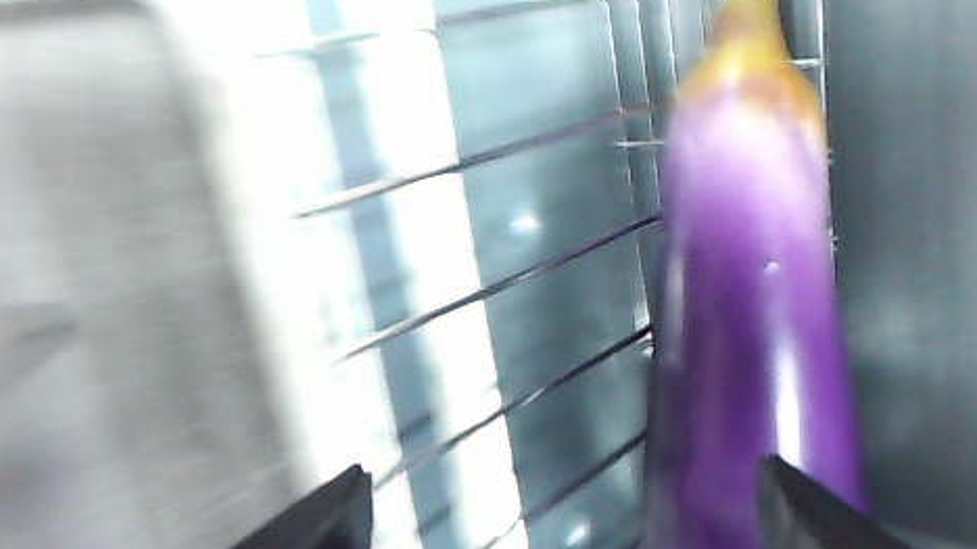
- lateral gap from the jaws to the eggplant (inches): right: 1.3
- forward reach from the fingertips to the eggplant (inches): 2.0
